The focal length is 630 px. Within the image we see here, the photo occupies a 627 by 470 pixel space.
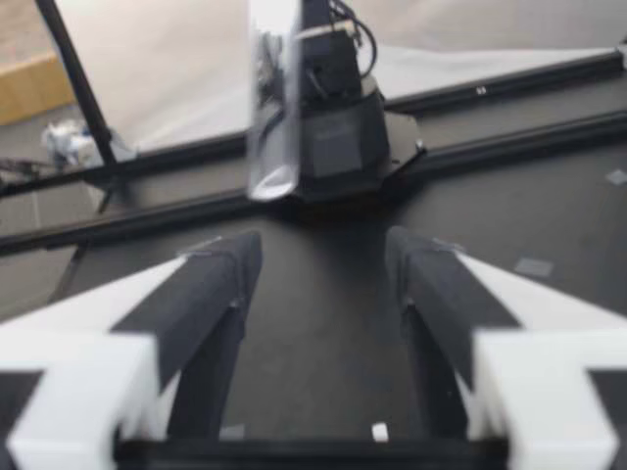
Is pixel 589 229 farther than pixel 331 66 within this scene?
No

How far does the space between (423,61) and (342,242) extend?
0.506 metres

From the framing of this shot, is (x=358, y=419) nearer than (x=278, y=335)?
Yes

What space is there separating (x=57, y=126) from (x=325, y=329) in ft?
10.257

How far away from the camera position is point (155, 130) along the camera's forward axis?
0.970 meters

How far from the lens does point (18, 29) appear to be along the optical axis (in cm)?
430.2

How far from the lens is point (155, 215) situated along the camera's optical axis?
74.0 centimetres

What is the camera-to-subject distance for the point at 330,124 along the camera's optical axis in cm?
67.2

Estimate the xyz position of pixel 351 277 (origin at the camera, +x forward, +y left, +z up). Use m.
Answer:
(0.578, -0.038, -0.031)

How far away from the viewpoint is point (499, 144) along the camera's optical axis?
0.706 meters

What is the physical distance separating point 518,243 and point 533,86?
38.0 centimetres

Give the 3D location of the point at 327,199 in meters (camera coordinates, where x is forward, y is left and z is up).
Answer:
(0.691, -0.019, 0.050)

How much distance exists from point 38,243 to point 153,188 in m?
0.165

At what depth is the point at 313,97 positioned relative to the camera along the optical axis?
0.699 meters

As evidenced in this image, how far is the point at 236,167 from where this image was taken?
840mm

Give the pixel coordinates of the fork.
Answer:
[272, 109]

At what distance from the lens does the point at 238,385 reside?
0.490m
